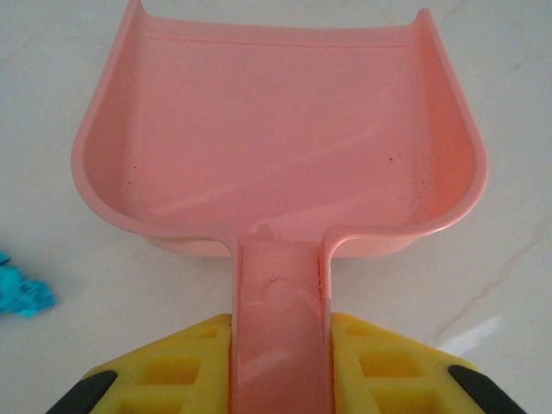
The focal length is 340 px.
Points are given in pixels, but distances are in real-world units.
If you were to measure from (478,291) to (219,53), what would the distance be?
0.170 metres

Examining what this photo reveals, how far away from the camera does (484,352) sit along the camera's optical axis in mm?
159

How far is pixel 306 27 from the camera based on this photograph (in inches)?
7.98

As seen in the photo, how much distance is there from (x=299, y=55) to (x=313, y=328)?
0.126 meters

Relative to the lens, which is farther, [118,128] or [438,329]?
[438,329]

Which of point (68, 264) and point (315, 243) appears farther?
point (68, 264)

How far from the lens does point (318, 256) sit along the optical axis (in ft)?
0.296

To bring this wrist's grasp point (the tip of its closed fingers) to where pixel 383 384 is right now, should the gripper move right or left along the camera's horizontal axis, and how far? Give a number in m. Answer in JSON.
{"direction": "right", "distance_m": 0.018}

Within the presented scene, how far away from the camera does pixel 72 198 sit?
0.549ft

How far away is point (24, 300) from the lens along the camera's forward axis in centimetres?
14.3

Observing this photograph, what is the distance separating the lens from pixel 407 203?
13.7 centimetres

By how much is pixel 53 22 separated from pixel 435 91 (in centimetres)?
21.1

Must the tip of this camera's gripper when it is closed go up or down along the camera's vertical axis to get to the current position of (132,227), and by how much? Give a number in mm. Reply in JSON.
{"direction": "up", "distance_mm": 29}

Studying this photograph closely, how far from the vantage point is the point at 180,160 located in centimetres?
14.1

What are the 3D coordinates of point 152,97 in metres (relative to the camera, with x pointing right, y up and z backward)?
(-0.055, 0.048, -0.149)

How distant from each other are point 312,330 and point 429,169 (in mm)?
90

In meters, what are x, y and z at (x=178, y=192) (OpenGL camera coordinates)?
(-0.040, 0.006, -0.137)

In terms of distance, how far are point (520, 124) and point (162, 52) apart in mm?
198

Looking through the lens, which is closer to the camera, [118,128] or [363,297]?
[118,128]

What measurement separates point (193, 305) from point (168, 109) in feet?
0.294

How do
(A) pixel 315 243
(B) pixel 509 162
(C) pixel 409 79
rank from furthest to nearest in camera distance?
(B) pixel 509 162
(C) pixel 409 79
(A) pixel 315 243

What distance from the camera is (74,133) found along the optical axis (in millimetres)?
177

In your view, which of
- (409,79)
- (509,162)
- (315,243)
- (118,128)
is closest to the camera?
(315,243)

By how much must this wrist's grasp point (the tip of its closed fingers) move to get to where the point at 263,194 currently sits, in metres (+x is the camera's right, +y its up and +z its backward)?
(-0.007, 0.040, -0.045)

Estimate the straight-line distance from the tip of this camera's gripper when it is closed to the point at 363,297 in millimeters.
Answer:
81

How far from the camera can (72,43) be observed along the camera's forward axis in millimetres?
191

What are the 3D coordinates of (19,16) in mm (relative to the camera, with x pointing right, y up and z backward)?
(-148, 109, -193)
